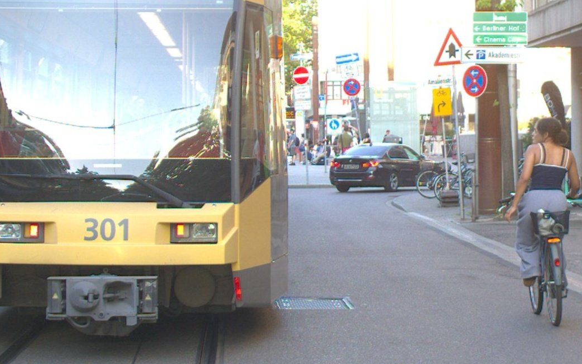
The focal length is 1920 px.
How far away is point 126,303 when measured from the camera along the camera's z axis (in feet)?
42.1

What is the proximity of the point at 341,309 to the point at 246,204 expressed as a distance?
464cm

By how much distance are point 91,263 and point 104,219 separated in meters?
0.31

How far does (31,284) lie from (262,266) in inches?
69.1

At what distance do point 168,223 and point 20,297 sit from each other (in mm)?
1640

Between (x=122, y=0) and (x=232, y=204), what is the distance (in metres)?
1.68

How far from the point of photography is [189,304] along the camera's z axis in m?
14.6

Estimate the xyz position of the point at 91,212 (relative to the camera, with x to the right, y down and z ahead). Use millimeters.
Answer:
(-1356, 205, 13091)

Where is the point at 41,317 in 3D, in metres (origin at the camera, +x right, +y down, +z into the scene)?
(-2.00, 1.08, 15.42)

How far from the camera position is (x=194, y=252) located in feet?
43.5

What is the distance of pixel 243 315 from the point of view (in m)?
15.5

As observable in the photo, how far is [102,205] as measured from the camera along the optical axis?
13205 mm

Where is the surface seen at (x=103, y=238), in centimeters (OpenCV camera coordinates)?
(-126, 38, 1296)

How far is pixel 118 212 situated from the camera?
1310cm

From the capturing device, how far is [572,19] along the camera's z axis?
46.3 metres

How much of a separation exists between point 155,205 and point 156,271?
0.50m

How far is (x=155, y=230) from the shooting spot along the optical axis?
42.7 feet

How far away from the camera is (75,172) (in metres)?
13.2
